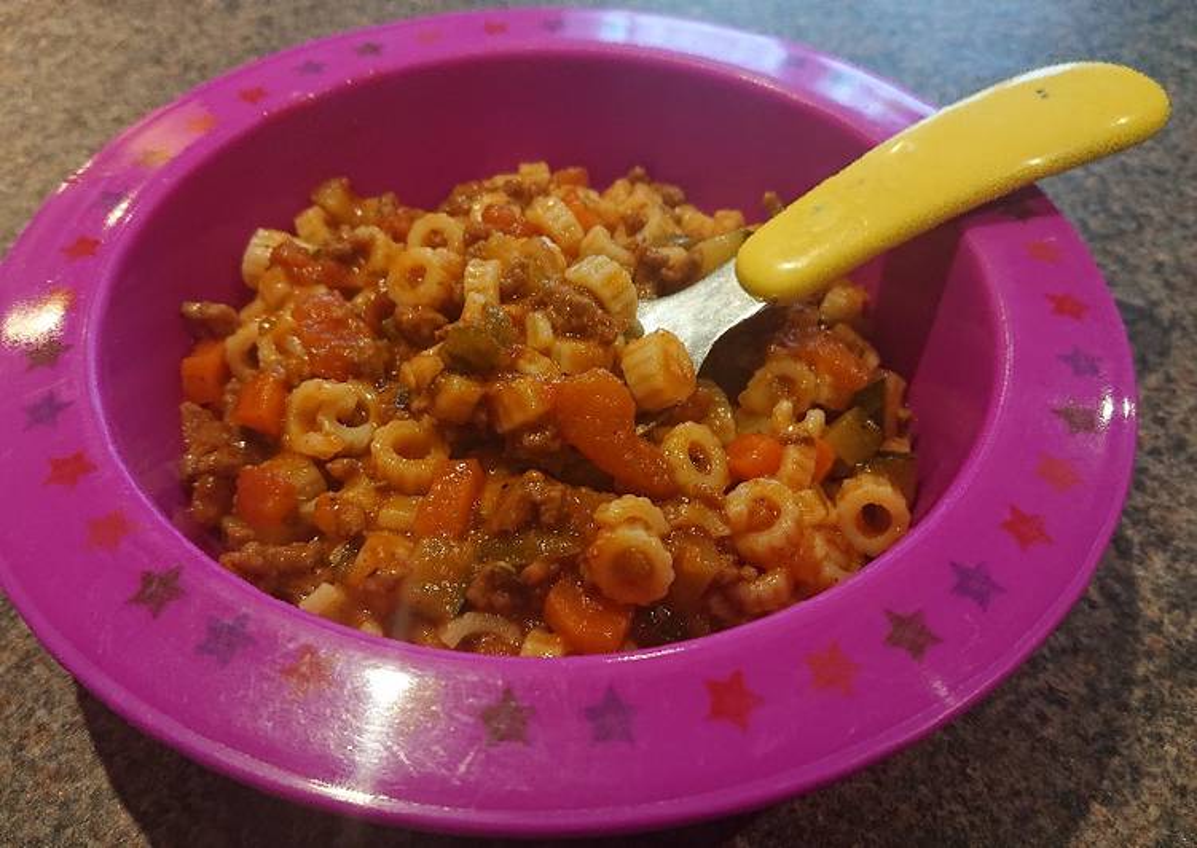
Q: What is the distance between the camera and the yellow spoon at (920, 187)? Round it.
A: roughly 22 cm
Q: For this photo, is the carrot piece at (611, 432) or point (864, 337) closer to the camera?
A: the carrot piece at (611, 432)
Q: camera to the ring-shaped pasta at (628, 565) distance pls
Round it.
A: roughly 20 cm
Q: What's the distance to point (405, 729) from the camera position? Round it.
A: roughly 18 cm
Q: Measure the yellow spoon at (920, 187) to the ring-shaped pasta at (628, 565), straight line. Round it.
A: roughly 7 cm
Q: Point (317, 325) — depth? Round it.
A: roughly 24 cm
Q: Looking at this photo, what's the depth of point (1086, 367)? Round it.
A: roughly 21 cm
